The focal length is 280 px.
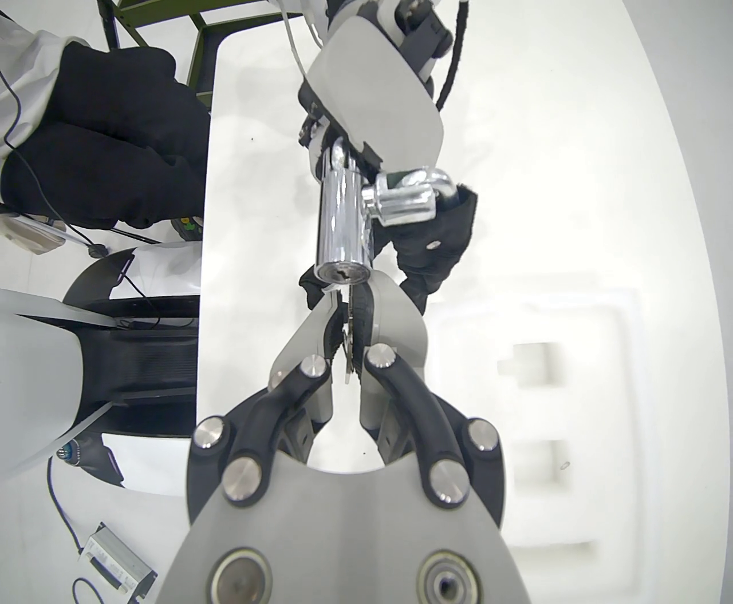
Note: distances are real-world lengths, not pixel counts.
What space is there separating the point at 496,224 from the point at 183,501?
1.218m

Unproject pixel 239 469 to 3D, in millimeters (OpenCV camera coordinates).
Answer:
(-24, 38, 57)

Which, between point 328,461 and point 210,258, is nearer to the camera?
point 328,461

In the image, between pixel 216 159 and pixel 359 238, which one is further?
pixel 216 159

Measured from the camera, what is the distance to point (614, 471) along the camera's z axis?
224 millimetres

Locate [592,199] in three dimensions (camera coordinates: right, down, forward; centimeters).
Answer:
(26.9, -10.4, 28.9)

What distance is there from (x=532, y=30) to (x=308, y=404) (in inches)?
20.63

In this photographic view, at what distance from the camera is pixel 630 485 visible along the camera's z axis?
0.720ft

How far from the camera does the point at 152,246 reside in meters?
0.666

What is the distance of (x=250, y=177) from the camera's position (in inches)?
14.41

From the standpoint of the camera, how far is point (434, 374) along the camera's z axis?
25.8cm

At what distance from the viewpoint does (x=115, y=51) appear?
1.896ft

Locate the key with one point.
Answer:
(347,345)

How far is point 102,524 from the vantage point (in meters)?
0.892

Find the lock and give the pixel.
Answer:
[341, 219]

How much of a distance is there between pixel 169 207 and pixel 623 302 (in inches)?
28.45

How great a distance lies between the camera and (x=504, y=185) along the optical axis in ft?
1.009

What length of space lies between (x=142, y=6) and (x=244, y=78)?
680 millimetres

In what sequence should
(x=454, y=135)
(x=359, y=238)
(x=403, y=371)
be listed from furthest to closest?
(x=454, y=135) > (x=359, y=238) > (x=403, y=371)
